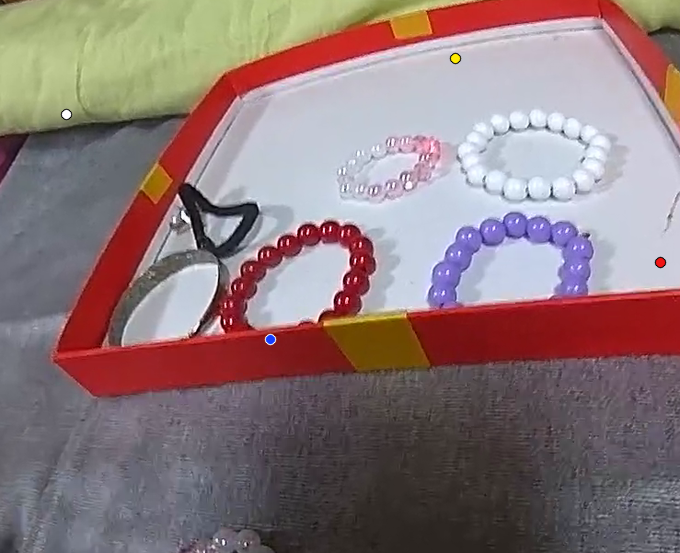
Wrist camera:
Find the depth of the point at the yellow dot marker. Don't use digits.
thirty-three centimetres
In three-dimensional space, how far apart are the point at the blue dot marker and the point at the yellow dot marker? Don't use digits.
twenty-four centimetres
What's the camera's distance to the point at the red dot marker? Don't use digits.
eighteen centimetres
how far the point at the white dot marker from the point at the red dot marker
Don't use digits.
forty-five centimetres
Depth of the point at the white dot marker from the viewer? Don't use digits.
forty-four centimetres
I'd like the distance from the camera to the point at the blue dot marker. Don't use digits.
eighteen centimetres
